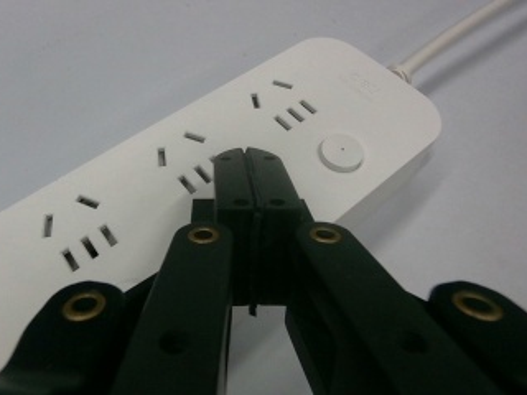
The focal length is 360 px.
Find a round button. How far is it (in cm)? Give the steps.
Position in the image: (341, 153)
Edges: (320, 153), (363, 153)
Size in the image = 363 - 320 = 43 px
Physical size ≈ 1.5 cm
Depth = focal length * physical size / size in the image = 360 * 1.5 / 43 = 12.6 cm
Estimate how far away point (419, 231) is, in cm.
14.1
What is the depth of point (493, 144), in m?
0.16
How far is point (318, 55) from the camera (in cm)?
14.6
